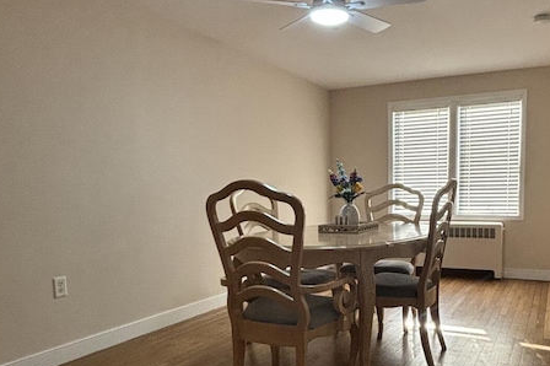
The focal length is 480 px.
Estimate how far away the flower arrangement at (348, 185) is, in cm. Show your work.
Opposite edges: (342, 163), (342, 201)
Actual size ≈ 24.4 cm
Size in pixels = 201 − 163 = 38 px
Depth = focal length × actual size / size in pixels = 480 × 24.4 / 38 = 308.2 cm
